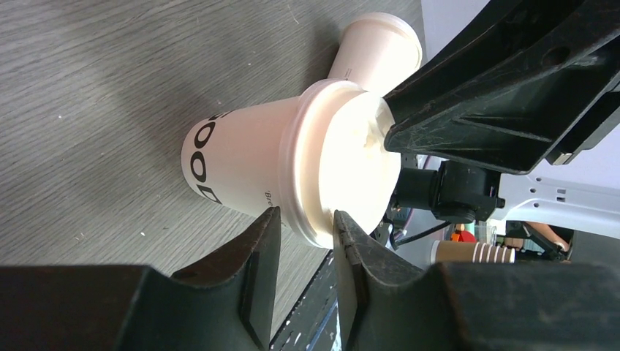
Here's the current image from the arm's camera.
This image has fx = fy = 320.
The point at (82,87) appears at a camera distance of 16.3 cm.
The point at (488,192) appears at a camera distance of 40.8 cm.
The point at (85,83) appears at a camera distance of 16.4 cm.
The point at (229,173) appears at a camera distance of 17.1 cm.
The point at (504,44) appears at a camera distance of 16.4 cm.
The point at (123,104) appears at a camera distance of 18.0 cm.
